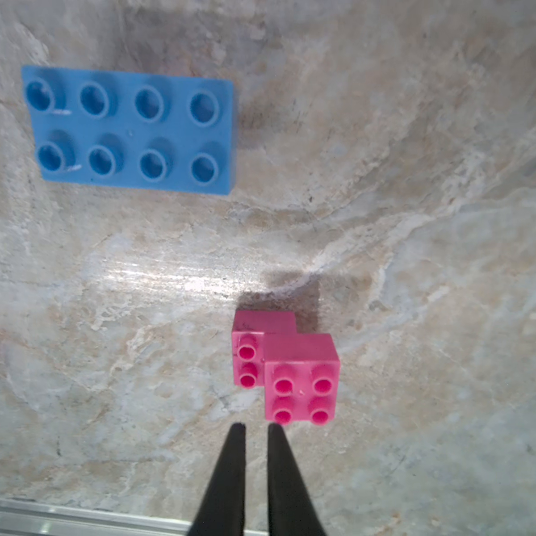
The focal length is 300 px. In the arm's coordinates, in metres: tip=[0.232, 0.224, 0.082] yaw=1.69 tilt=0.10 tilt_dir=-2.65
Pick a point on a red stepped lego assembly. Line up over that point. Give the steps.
Red stepped lego assembly: at (288, 362)
Spot straight below the gripper: (267, 370)
Error right in the image: about 0.008 m
Error up in the image: about 0.003 m
Image right, in the arm's axes = (cos(yaw), sin(yaw)) = (cos(1.69), sin(1.69)) = (-0.119, 0.993)
Image up, in the arm's axes = (-sin(yaw), cos(yaw)) = (-0.993, -0.119)
Move = error right * image right + error up * image up = 0.008 * (-0.119, 0.993) + 0.003 * (-0.993, -0.119) = (-0.004, 0.008) m
Goal = tip + move = (0.232, 0.224) + (-0.004, 0.008) = (0.228, 0.232) m
Distance to move = sqrt((-0.004)^2 + 0.008^2) = 0.009 m
Lined up before moving (within 0.02 m)? 0.009 < 0.02, so yes
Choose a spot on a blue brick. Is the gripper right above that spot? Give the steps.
Blue brick: at (124, 129)
Spot straight below the gripper: (267, 370)
Error right in the image: about -0.045 m
Error up in the image: about 0.085 m
Image right, in the arm's axes = (cos(yaw), sin(yaw)) = (cos(1.69), sin(1.69)) = (-0.119, 0.993)
Image up, in the arm's axes = (-sin(yaw), cos(yaw)) = (-0.993, -0.119)
Move = error right * image right + error up * image up = -0.045 * (-0.119, 0.993) + 0.085 * (-0.993, -0.119) = (-0.079, -0.055) m
Goal = tip + move = (0.232, 0.224) + (-0.079, -0.055) = (0.153, 0.169) m
Distance to move = sqrt((-0.079)^2 + (-0.055)^2) = 0.096 m
Lined up (within 0.02 m)? 0.096 >= 0.02, so no
